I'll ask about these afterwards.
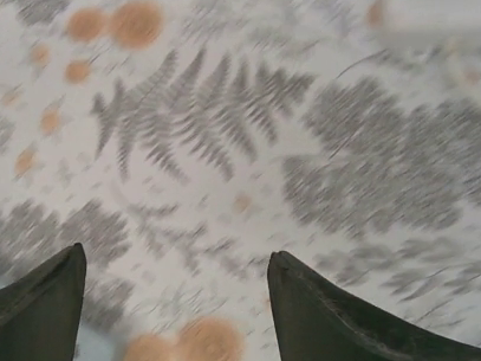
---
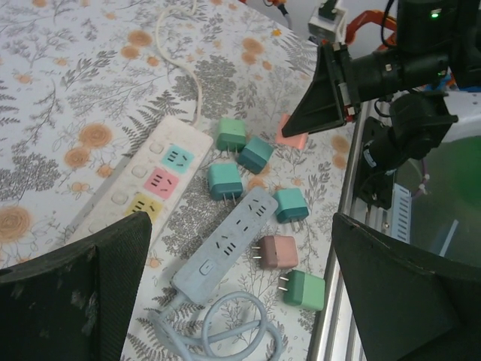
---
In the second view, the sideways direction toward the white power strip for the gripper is left.
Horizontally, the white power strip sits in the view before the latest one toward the right.
